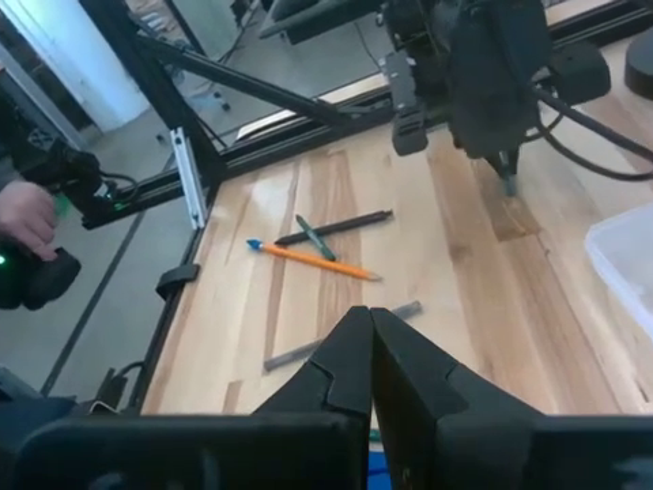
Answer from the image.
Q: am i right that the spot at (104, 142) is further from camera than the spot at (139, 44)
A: yes
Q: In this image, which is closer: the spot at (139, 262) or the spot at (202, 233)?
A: spot at (202, 233)
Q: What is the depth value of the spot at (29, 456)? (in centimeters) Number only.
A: 3.6
